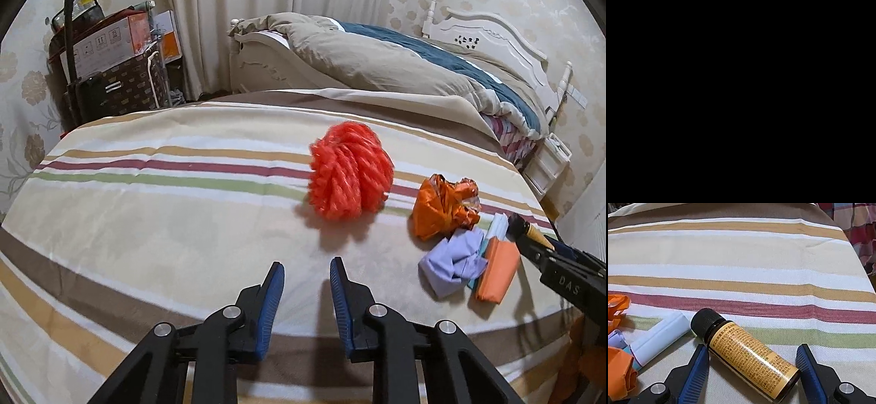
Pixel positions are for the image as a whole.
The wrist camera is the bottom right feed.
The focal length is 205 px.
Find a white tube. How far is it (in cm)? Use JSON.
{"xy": [663, 337], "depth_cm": 12.2}
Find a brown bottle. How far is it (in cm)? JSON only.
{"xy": [749, 355], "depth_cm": 10.3}
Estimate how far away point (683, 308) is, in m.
0.147
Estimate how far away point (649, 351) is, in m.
0.117
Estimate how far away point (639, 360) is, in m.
0.113
